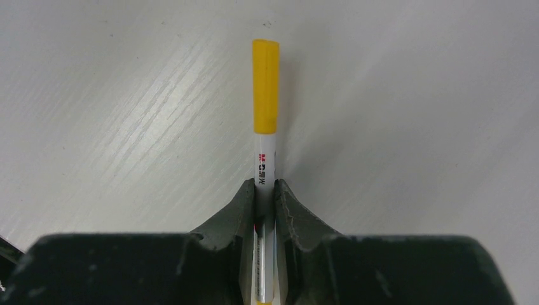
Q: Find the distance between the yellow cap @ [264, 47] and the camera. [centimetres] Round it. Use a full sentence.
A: The yellow cap @ [264, 47] lies at roughly 12 cm from the camera.
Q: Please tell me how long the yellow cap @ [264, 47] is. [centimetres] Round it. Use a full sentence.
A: Physically, the yellow cap @ [264, 47] is about 4 cm in length.
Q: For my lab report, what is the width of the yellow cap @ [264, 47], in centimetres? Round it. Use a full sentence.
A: The breadth of the yellow cap @ [264, 47] is about 1 cm.
